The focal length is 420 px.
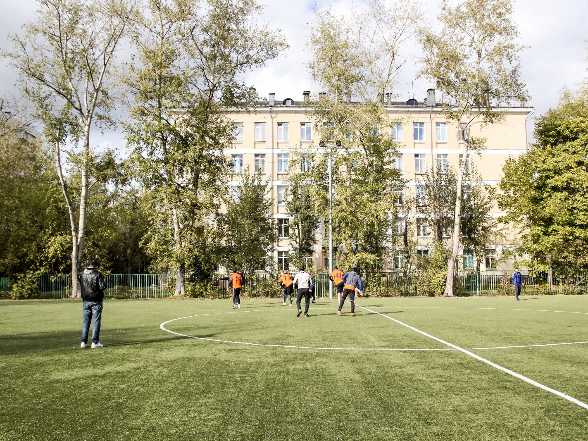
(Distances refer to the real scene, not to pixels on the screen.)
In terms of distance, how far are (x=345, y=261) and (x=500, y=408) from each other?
26.7 meters

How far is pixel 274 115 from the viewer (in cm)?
4883

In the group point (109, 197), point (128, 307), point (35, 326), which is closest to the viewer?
point (35, 326)

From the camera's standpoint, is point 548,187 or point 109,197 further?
point 109,197

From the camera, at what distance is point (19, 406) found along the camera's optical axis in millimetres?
5653

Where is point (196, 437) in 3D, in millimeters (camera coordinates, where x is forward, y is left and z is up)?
(4622, 1055, -2345)

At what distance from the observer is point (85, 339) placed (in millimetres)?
9949

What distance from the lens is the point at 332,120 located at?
34729 millimetres

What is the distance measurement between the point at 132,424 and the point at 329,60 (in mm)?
33038

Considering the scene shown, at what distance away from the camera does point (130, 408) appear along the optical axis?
219 inches

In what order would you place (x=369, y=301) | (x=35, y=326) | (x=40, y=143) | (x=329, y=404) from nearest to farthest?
(x=329, y=404)
(x=35, y=326)
(x=369, y=301)
(x=40, y=143)

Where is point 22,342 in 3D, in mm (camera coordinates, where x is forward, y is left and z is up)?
(10766, 6796, -3042)

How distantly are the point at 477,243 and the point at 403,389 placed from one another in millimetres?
38163

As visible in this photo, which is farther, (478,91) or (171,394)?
(478,91)

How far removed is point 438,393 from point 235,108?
3429cm

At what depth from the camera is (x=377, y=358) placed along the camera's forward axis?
8.53 m

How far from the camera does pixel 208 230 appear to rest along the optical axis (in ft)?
99.9

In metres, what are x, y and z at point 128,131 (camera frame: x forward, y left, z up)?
(29.37, 11.36, 6.13)

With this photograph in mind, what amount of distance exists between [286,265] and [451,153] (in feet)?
76.2

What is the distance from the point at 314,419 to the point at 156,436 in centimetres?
180

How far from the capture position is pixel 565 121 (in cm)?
3451

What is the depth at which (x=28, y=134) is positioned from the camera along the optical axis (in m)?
38.2
